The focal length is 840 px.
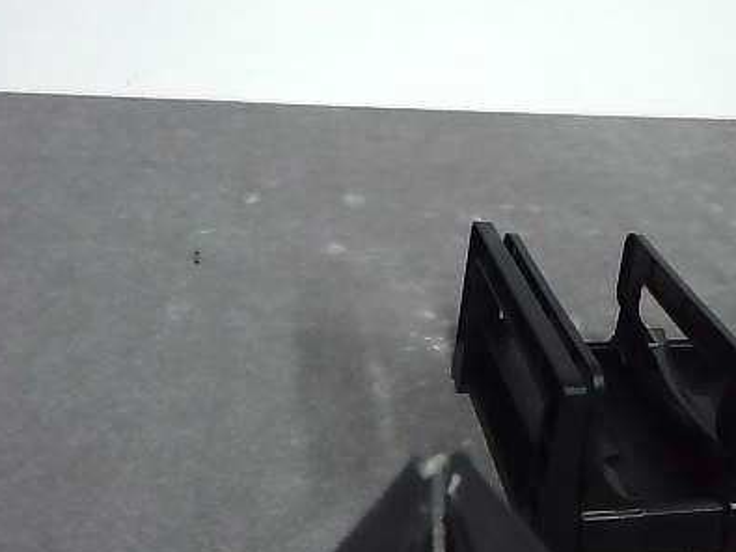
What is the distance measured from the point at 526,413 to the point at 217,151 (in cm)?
39.2

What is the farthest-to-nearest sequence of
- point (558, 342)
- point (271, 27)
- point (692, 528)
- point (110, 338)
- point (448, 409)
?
point (271, 27), point (110, 338), point (448, 409), point (692, 528), point (558, 342)

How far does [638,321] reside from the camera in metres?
0.360

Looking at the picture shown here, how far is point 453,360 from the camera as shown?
0.382 m

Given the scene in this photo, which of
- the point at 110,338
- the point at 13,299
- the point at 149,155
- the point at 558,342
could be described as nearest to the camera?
the point at 558,342

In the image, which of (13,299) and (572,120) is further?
(572,120)

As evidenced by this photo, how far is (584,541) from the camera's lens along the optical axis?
0.907 ft

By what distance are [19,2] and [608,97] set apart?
487mm

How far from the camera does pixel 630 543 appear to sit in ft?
0.920

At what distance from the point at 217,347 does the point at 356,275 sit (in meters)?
0.099

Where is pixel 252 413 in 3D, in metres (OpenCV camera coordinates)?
(-0.047, 0.057, 0.355)

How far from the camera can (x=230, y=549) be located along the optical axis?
289mm

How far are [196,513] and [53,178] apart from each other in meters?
0.325

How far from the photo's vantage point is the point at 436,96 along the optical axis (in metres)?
0.733

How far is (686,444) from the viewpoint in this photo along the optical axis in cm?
32.3

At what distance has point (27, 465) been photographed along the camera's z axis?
322 millimetres

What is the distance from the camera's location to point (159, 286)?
44.3 centimetres

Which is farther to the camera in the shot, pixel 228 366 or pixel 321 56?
pixel 321 56

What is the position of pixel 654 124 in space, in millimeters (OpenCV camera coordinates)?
(257, -137, 743)

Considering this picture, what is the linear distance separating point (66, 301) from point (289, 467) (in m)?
0.164

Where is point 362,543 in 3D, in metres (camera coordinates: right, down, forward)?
(-0.001, 0.030, 0.095)

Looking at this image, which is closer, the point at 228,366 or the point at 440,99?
the point at 228,366

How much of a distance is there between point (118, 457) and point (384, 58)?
47.4 cm
